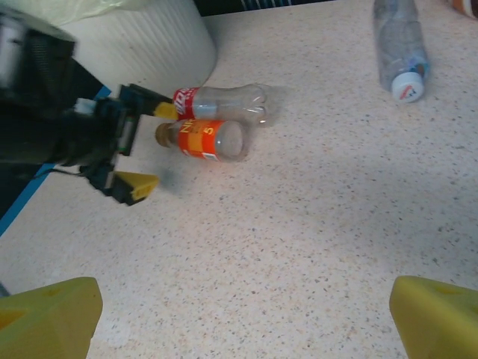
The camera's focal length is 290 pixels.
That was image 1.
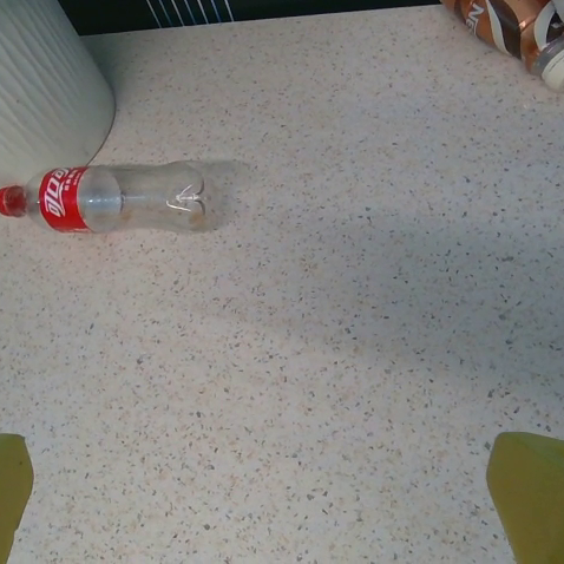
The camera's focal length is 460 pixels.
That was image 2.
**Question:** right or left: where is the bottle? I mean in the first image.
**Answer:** right

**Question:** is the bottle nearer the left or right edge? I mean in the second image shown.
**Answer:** left

